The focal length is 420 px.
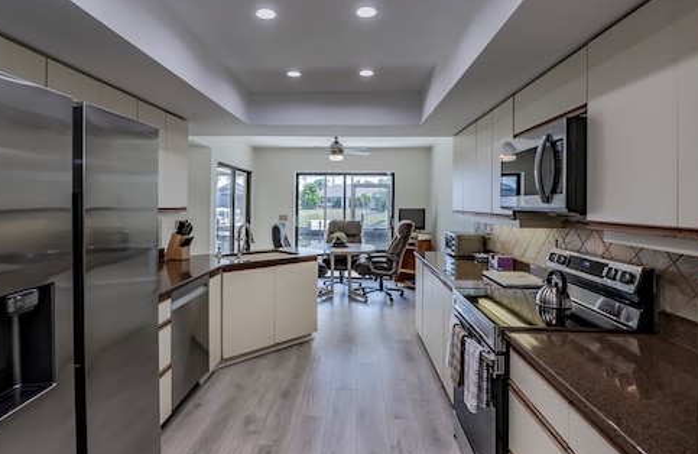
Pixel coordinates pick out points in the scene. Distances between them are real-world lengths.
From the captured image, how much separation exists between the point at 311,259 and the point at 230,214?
3.35 metres

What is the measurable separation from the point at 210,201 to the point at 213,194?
14cm

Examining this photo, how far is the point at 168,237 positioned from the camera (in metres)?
4.02

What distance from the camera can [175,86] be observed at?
9.07 feet

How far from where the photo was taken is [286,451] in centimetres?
240

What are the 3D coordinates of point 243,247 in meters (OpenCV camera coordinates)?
(-1.20, 0.24, 4.83)

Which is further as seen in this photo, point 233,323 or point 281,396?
point 233,323

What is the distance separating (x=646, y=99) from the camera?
146 centimetres

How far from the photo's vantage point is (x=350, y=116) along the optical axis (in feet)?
13.4

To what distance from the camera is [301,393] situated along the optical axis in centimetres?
316

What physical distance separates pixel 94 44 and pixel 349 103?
2.39 metres

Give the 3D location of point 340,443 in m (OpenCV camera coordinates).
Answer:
(-0.05, 1.28, 2.50)

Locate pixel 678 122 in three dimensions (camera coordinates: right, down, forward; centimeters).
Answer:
(102, -32, 132)

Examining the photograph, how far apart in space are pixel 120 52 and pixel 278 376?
255 centimetres

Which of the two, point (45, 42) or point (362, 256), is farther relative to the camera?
point (362, 256)

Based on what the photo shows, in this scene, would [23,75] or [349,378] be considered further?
[349,378]

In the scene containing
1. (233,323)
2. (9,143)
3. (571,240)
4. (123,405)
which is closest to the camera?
(9,143)

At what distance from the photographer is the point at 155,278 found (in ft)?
5.92

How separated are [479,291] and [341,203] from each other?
6.15m

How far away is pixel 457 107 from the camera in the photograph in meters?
3.27

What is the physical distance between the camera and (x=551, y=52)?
6.77 ft

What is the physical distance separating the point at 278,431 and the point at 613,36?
267 centimetres

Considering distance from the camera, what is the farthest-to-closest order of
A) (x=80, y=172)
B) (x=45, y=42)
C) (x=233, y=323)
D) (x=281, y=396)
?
(x=233, y=323), (x=281, y=396), (x=45, y=42), (x=80, y=172)
